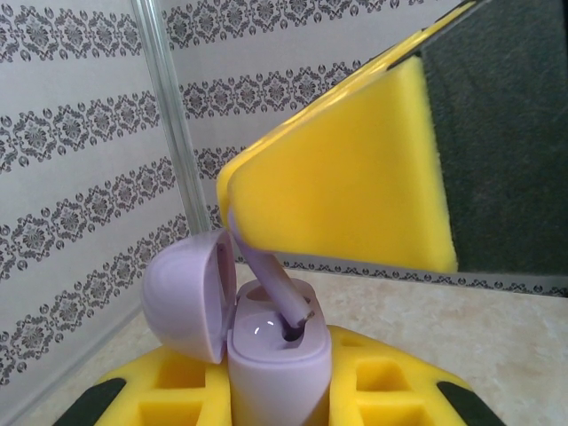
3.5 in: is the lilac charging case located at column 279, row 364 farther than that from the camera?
nope
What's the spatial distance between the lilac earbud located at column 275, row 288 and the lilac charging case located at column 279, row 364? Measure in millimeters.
16
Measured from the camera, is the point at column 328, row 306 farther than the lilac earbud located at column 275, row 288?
yep
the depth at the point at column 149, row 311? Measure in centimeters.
7.1
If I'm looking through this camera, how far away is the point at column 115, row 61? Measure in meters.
0.618
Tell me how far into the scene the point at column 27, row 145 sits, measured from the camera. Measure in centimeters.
49.1
